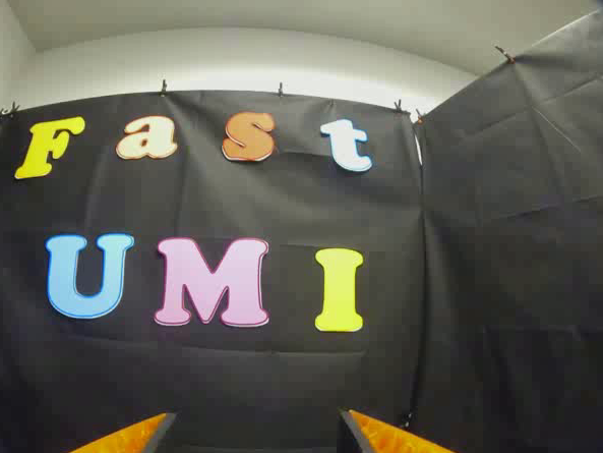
From the lens, the surface at (x=314, y=248) is about 110.4 centimetres away.
The depth offset of the plain white wall at pixel (x=235, y=54) relative to the surface at (x=358, y=150) is 39.7 centimetres.
The real-world distance between the black cloth booth wall at pixel (x=215, y=390) and the plain white wall at pixel (x=235, y=54) is approximately 196.3 centimetres.
The surface at (x=481, y=288) lies at roughly 86.8 centimetres from the camera.
The depth of the black cloth booth wall at pixel (x=215, y=390) is 88.1 centimetres.
The camera depth at the surface at (x=294, y=341) is 98.2 centimetres.
Looking at the surface at (x=284, y=104) and the surface at (x=136, y=259), the one further back is the surface at (x=284, y=104).
